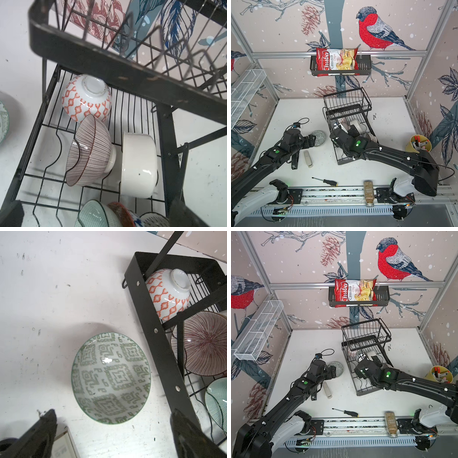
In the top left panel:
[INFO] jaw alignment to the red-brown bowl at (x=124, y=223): 0.038 m to the right / 0.111 m down
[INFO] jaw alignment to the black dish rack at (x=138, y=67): 0.025 m to the right / 0.075 m up
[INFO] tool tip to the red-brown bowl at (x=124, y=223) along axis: 0.056 m
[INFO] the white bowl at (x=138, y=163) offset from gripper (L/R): 0.064 m to the right
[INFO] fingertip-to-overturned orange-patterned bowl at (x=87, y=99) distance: 0.214 m
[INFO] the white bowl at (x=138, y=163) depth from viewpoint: 0.222 m
